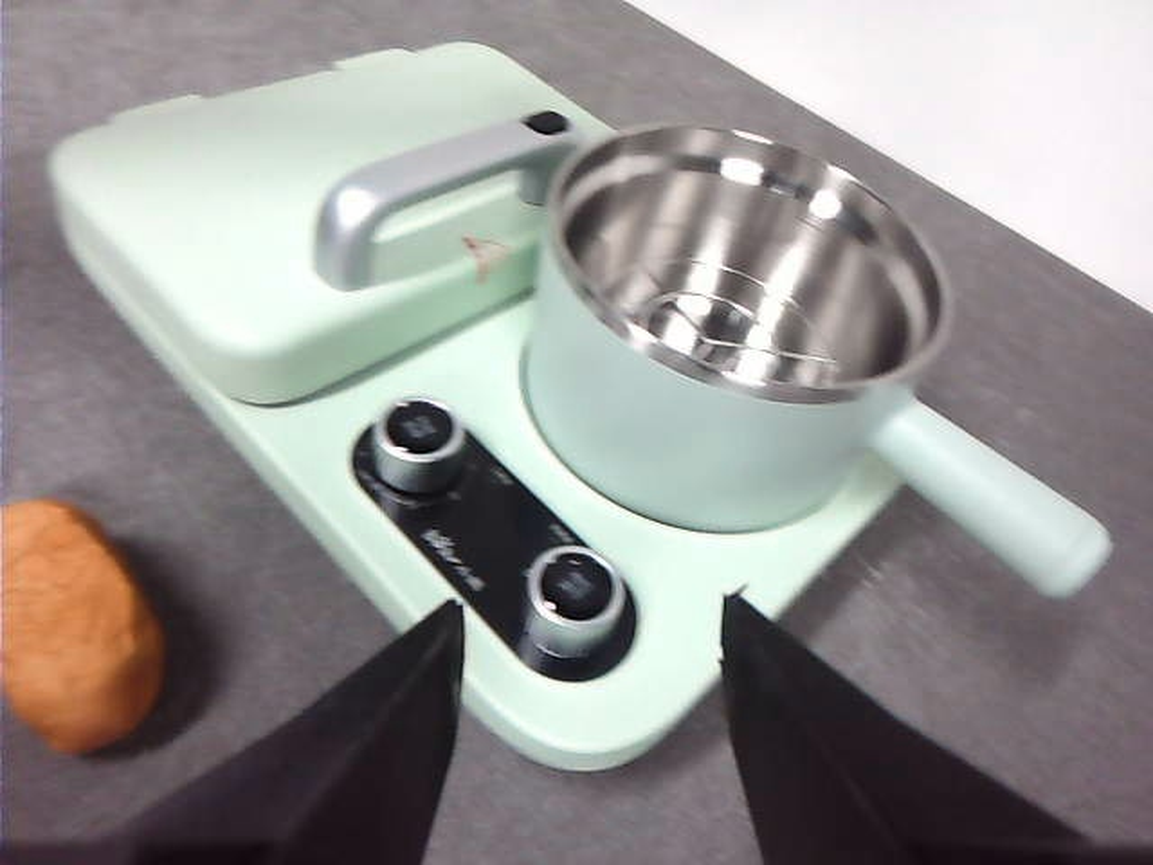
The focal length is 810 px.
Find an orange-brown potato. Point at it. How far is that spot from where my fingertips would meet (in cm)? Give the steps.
Where the fingertips would meet: at (597, 625), depth ~ 12.3 cm
Orange-brown potato: at (81, 671), depth ~ 26.0 cm
Forward = object depth - fingertip depth = 26.0 - 12.3 = 13.7 cm
Right of the fingertips ~ -16.3 cm
Down from the fingertips ~ 4.7 cm
Straight-line distance = sqrt(forward**2 + right**2 + down**2) = sqrt(13.7**2 + (-16.3)**2 + 4.7**2) = 21.8 cm
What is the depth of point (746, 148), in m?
0.358
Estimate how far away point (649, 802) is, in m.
0.307
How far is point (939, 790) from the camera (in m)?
0.072
